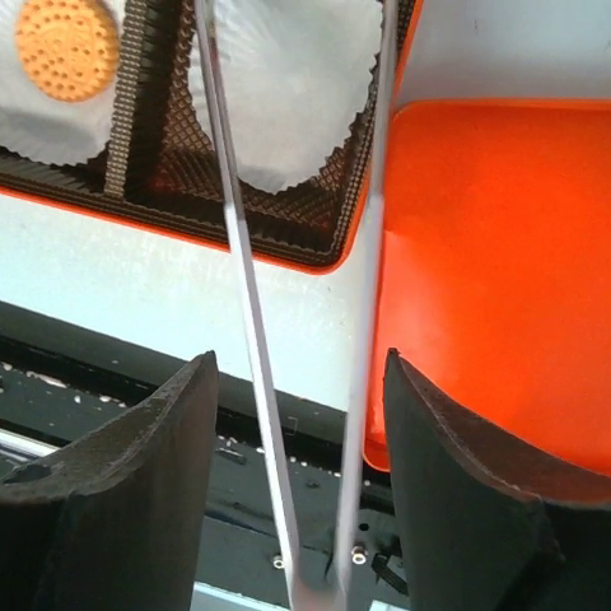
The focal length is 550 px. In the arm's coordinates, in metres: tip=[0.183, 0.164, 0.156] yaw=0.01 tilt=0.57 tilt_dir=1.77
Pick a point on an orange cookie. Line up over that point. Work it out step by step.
Orange cookie: pixel (66, 32)
Going straight down, the gripper lands at: (326, 275)
Error right in the image ~ -0.123 m
Error up in the image ~ 0.101 m
Image right, in the arm's axes = (cos(yaw), sin(yaw)) = (cos(0.01), sin(0.01)) = (1.000, 0.010)
Image up, in the arm's axes = (-sin(yaw), cos(yaw)) = (-0.010, 1.000)
Move = error right * image right + error up * image up = -0.123 * (1.000, 0.010) + 0.101 * (-0.010, 1.000) = (-0.124, 0.100) m
Goal = tip + move = (0.183, 0.164) + (-0.124, 0.100) = (0.059, 0.264) m
Distance to move = sqrt((-0.124)**2 + 0.100**2) = 0.159 m
Lined up before the move (within 0.02 m)? 0.159 >= 0.02, so no
